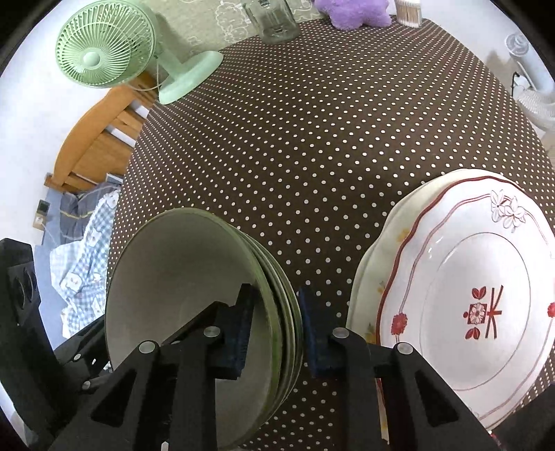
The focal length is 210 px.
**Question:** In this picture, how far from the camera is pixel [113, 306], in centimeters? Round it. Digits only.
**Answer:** 11

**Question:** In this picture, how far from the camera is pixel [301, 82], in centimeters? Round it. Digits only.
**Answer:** 22

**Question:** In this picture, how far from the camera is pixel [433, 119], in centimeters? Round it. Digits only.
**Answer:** 15

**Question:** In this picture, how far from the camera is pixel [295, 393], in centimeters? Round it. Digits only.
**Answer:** 14

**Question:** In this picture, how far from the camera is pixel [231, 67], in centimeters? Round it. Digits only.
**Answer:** 29

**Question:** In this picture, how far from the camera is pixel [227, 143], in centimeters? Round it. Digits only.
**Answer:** 23

